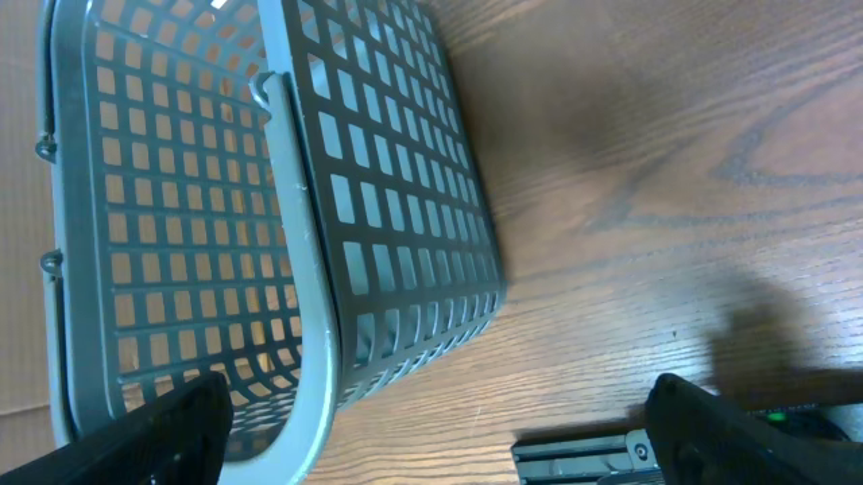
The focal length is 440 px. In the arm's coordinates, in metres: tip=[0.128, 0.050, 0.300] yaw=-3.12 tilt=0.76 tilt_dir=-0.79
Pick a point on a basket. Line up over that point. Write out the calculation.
Basket: at (211, 241)
Spot straight below the gripper: (642, 309)
Gap right in the image ~ -0.295 m
Gap up in the image ~ 0.051 m
Image right, in the arm's axes = (cos(yaw), sin(yaw)) = (cos(-3.12), sin(-3.12)) = (-1.000, -0.022)
Image up, in the arm's axes = (-sin(yaw), cos(yaw)) = (0.022, -1.000)
Move = gap right * image right + gap up * image up = -0.295 * (-1.000, -0.022) + 0.051 * (0.022, -1.000) = (0.296, -0.045) m
Target = tip + move = (0.128, 0.050) + (0.296, -0.045) = (0.424, 0.005) m
Distance to move = sqrt(0.296**2 + (-0.045)**2) = 0.299 m
Lined up to begin with (within 0.02 m)? 0.299 >= 0.02, so no
